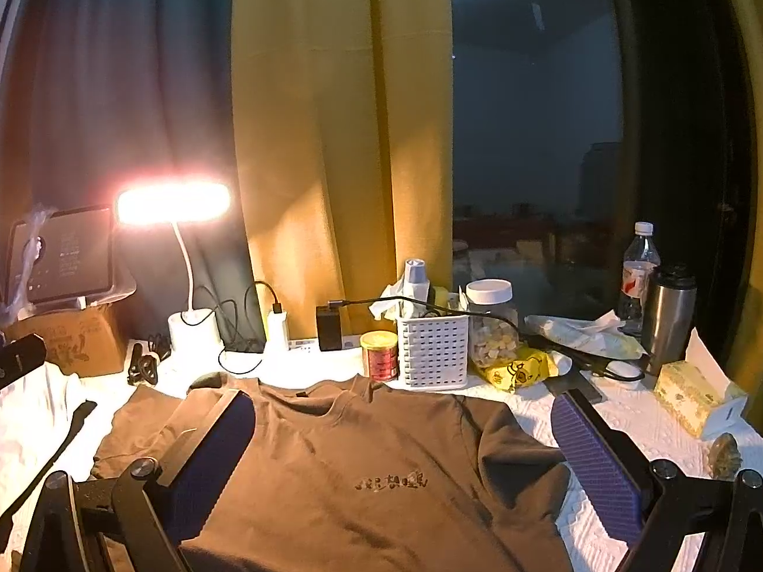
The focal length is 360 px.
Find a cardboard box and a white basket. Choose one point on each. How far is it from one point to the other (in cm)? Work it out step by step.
Cardboard box: at (96, 338), depth ≈ 43.8 cm
White basket: at (434, 346), depth ≈ 48.3 cm
Gap across the image ≈ 56.1 cm
Depth gap = 48.3 − 43.8 = 4.5 cm
Distance = √(gap across the image² + depth gap²) = √(56.1² + 4.5²) = 56.3 cm
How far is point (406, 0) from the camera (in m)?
0.380
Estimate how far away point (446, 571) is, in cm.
22.4
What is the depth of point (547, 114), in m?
0.790
